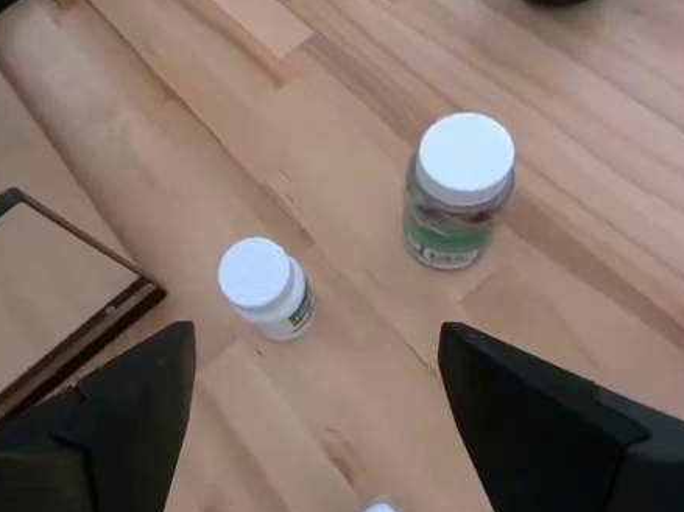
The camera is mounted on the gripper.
If a person looks straight into the lens, is the cap near (468, 143) on their right side relative to the white-capped bottle near (267, 290)?
no
Coming at the white-capped bottle near (267, 290) from the side opposite the cap near (468, 143): is that the right or left in the camera image?
left
